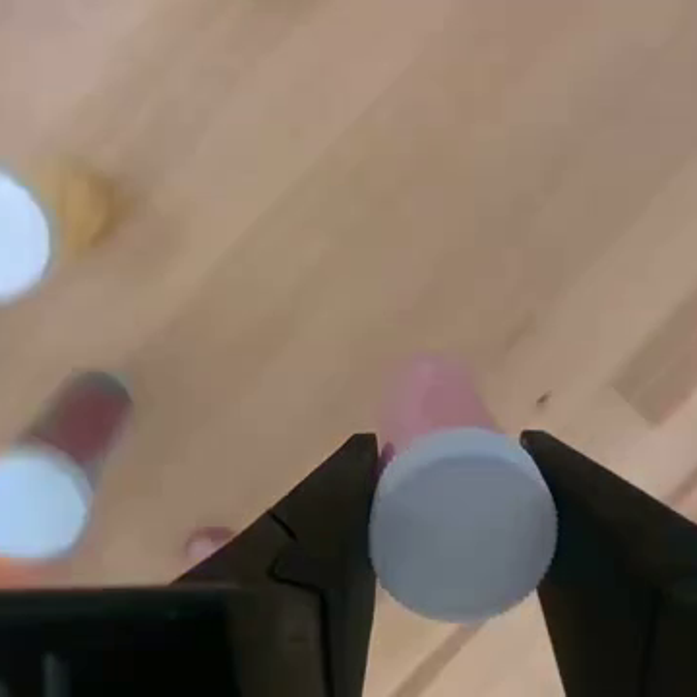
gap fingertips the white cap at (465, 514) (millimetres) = 26
